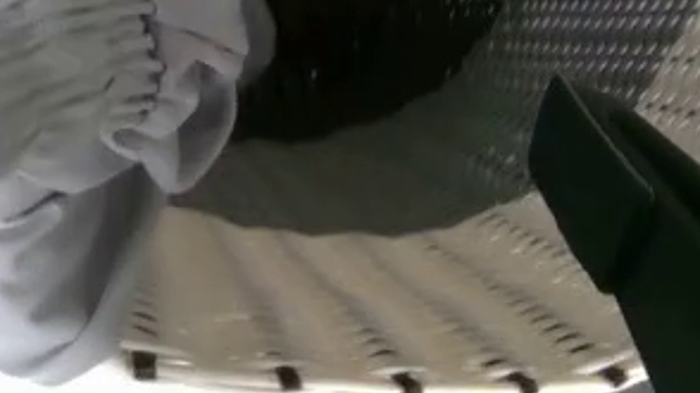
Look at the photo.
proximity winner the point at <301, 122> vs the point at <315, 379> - The point at <315, 379>
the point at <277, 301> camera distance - 11.3 inches
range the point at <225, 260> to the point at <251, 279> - 0.7 inches
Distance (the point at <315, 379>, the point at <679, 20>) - 12.8 inches
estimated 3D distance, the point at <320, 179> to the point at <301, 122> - 4.8 inches
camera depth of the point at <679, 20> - 18.1 inches
